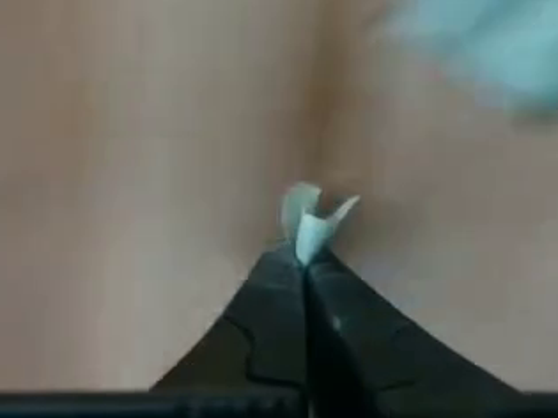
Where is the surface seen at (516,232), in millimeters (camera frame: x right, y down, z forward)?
(45, 4, 111)

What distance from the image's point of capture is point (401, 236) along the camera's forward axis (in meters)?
0.111

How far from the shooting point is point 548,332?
0.119 m

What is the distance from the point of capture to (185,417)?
0.036 metres

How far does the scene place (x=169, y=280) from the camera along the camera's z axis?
0.114 meters

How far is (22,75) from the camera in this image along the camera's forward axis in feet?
0.325

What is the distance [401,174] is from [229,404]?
7.8 cm

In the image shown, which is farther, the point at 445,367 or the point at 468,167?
the point at 468,167

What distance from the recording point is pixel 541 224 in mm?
111

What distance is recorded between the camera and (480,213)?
0.110m

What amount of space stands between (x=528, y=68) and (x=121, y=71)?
0.071m

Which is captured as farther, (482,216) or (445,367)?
(482,216)

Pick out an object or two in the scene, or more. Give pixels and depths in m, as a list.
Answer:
- thin paper sachet [312, 232]: 0.107 m

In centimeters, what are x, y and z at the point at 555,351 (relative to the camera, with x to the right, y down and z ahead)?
(5.6, 2.9, 12.1)

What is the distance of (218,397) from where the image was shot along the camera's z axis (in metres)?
0.036

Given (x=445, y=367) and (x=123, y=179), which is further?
(x=123, y=179)

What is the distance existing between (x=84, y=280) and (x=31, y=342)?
19 mm
